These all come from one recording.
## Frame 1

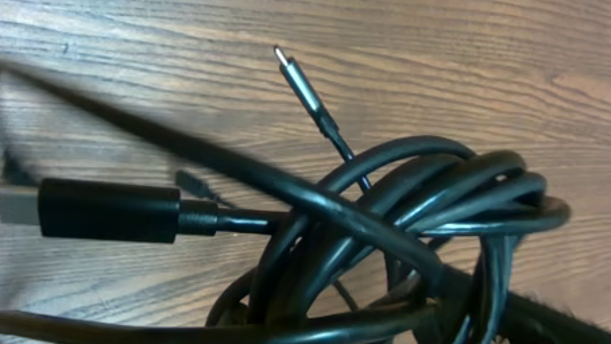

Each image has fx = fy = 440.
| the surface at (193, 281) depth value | 0.304 m |
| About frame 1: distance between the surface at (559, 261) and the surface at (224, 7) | 0.495 m |
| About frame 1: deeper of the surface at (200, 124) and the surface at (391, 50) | the surface at (391, 50) |
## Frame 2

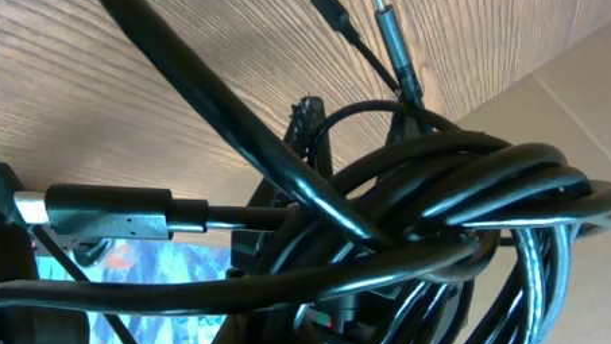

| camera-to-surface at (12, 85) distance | 0.284 m |
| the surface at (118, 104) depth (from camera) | 0.348 m |
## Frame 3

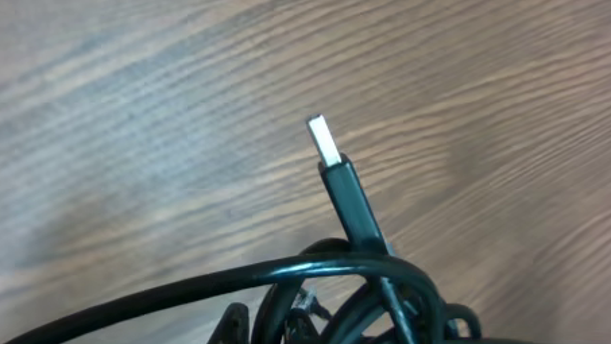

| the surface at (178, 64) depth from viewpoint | 0.296 m |
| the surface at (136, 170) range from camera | 0.281 m |
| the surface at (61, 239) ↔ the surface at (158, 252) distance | 0.060 m |
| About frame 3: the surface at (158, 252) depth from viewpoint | 0.284 m |
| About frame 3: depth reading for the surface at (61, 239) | 0.262 m |
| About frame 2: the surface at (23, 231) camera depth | 0.345 m |
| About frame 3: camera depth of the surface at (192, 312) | 0.290 m |
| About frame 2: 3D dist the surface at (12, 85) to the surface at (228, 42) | 0.159 m |
